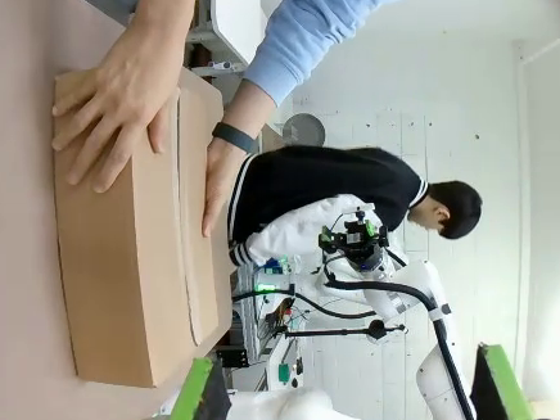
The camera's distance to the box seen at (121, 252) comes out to 0.47 metres.
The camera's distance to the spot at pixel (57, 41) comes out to 0.47 metres.
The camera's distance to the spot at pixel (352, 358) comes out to 3.15 metres.
